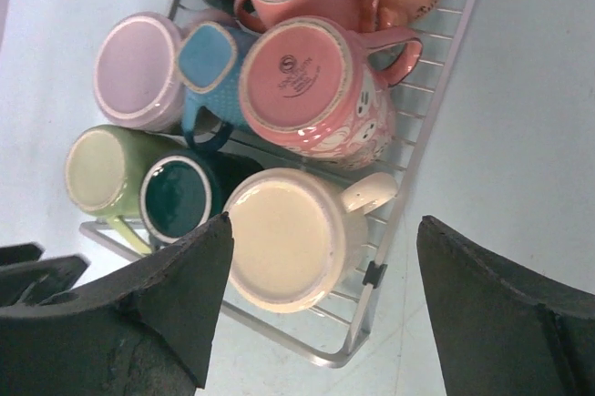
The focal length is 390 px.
### How much lateral travel brings the tool tip in line with the round cream mug at pixel (289,241)?
Maybe 1.0 in to the left.

### Would the gripper still be short of the lilac mug at pixel (134,69) after advancing 16 in in the direction it points? Yes or no?
no

### How far away is the blue mug at pixel (211,64) from the hand's fingertips?
Estimated at 7.4 in.

### find the forward offset of the round cream mug at pixel (289,241) from the fingertips along the approach axis
About 2.2 in along the axis.

